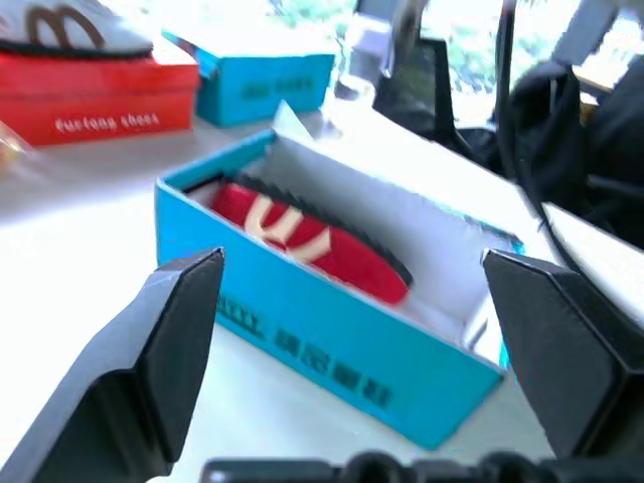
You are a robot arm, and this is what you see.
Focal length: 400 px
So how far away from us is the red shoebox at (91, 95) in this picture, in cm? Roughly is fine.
29 centimeters.
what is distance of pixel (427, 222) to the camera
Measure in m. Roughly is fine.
0.26 meters.
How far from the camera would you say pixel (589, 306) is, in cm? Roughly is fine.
7 centimeters.
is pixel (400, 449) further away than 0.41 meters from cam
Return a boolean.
False
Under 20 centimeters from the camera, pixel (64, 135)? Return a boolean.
False
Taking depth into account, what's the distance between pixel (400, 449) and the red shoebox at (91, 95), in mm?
315 millimeters.
